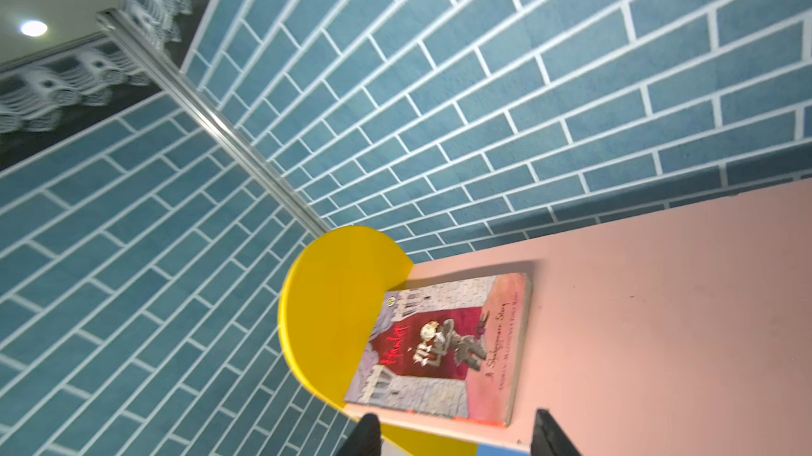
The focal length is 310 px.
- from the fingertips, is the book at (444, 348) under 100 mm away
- no
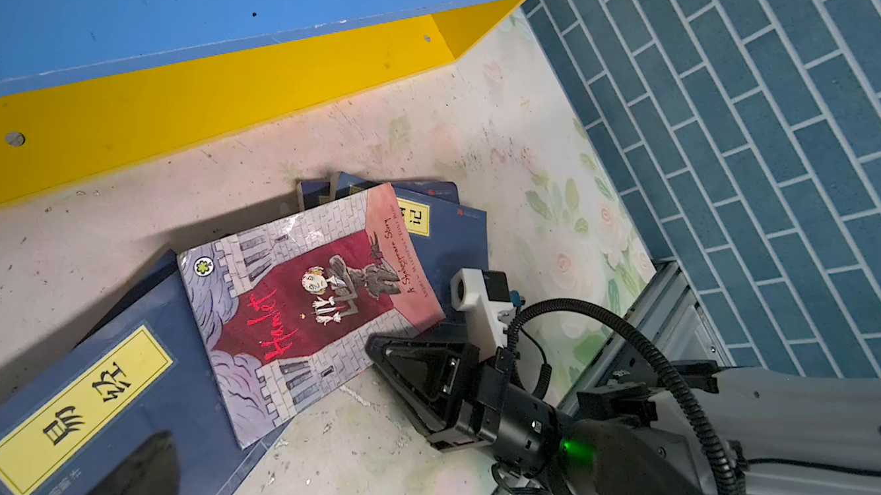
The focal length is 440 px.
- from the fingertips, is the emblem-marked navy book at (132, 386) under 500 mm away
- yes
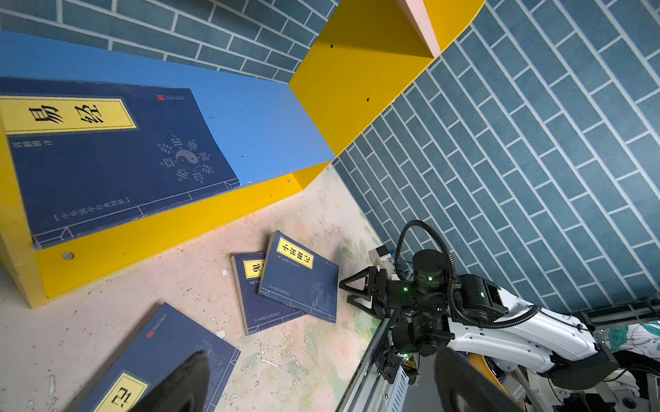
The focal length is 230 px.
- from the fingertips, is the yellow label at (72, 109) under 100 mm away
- no
